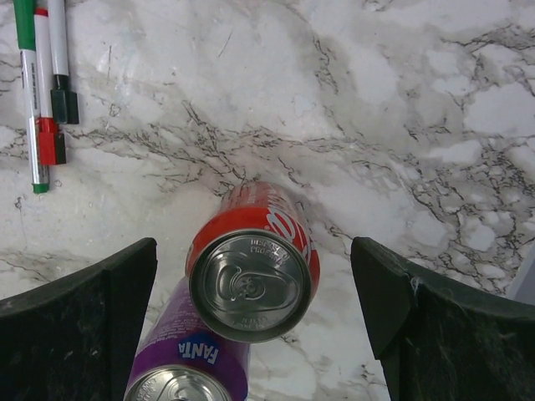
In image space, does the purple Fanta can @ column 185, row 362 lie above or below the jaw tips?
In the picture, the purple Fanta can @ column 185, row 362 is below the jaw tips.
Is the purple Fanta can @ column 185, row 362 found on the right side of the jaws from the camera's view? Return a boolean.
false
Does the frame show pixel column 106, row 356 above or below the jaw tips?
In the frame, pixel column 106, row 356 is below the jaw tips.
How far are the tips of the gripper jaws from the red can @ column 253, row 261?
Something like 11 millimetres.
